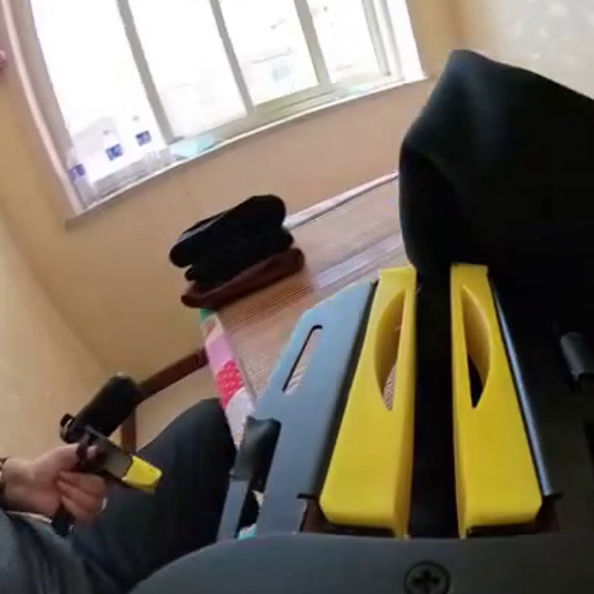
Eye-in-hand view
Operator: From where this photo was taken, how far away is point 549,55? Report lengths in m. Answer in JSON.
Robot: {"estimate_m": 1.147}
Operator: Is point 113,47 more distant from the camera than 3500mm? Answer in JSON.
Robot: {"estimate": false}
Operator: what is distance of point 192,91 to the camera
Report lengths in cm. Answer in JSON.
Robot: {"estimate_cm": 165.4}
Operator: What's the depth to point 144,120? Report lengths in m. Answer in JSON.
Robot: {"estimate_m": 1.639}
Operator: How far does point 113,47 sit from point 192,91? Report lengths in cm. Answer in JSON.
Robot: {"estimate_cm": 42.7}
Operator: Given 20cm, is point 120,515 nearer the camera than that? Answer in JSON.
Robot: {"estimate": false}
